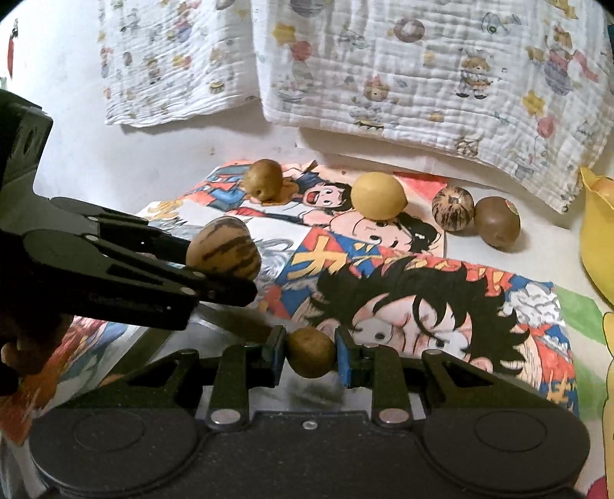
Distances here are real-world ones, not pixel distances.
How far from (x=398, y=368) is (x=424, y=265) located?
19.3 cm

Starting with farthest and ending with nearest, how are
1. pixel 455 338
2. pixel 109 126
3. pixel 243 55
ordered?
pixel 109 126
pixel 243 55
pixel 455 338

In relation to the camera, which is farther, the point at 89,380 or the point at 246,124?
the point at 246,124

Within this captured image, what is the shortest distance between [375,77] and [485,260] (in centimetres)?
24.3

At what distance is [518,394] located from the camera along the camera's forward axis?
0.05 m

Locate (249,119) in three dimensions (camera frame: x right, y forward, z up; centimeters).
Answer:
(-10.1, 42.4, 23.8)

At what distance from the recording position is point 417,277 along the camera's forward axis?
0.24m

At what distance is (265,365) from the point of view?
9.6 cm

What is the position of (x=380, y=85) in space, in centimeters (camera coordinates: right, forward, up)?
(8.4, 28.7, 21.3)

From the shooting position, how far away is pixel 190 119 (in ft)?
1.53

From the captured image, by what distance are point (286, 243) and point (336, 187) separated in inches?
5.65

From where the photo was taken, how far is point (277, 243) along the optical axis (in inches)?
11.48

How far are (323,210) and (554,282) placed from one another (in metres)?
0.28

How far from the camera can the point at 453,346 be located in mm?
183

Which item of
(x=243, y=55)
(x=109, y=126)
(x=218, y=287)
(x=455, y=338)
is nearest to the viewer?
(x=218, y=287)

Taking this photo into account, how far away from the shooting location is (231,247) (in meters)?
0.17

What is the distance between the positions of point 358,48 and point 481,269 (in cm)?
28.2

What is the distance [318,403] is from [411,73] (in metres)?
0.34

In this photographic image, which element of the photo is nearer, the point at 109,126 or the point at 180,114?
the point at 180,114

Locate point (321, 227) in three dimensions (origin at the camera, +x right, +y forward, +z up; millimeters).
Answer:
(12, 316, 41)

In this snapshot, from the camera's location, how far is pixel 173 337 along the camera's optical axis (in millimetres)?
207

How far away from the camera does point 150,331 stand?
0.20m

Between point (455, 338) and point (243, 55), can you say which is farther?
point (243, 55)
